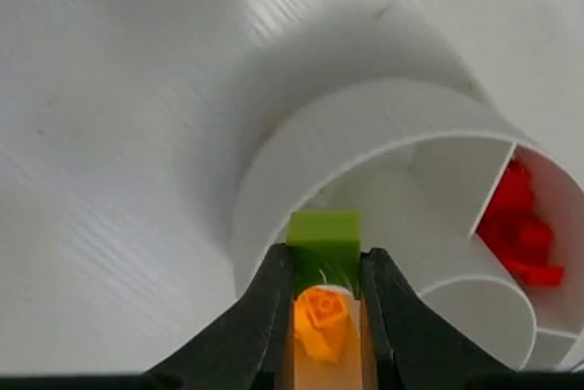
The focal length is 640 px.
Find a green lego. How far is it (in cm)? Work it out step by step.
Pixel: (323, 237)
Endpoints: (322, 211), (322, 283)
Size in pixels = 283 - 211 = 72 px
Physical size ≈ 1.6 cm
Distance from the camera = focal length × physical size / size in pixels = 640 × 1.6 / 72 = 14.2 cm
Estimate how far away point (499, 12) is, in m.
0.31
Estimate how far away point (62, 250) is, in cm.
30.6
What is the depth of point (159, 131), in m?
0.29
